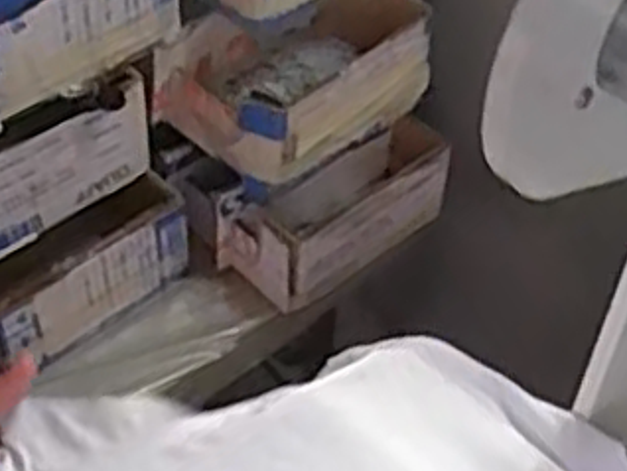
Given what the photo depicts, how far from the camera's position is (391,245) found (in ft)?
2.685

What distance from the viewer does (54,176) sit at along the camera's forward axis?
707 millimetres

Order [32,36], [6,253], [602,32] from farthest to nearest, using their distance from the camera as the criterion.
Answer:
[6,253]
[32,36]
[602,32]

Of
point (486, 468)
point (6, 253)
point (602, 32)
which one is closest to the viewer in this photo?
point (602, 32)

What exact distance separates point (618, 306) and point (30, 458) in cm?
30.1

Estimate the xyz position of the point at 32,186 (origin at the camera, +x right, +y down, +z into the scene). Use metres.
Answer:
(-0.174, -0.030, 0.700)

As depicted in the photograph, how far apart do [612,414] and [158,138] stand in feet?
1.156

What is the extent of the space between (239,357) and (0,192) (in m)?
0.200

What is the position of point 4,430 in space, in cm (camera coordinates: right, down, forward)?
(-16.3, 10.3, 59.7)

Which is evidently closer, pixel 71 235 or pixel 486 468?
pixel 486 468

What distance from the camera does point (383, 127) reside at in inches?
31.71

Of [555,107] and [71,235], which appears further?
[71,235]

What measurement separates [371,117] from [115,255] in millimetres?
196

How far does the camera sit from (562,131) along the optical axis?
340 mm

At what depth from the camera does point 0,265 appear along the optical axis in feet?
2.369

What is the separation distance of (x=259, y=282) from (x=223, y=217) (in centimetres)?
5.2

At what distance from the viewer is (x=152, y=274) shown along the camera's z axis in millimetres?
768

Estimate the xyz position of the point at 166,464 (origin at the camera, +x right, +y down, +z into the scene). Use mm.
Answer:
(-72, 113, 555)

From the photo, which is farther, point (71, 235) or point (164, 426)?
point (71, 235)

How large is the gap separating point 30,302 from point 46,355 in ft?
0.172

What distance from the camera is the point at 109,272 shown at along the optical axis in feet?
2.414

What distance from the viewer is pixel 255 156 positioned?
711 millimetres

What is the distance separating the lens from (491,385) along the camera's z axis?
0.629 metres
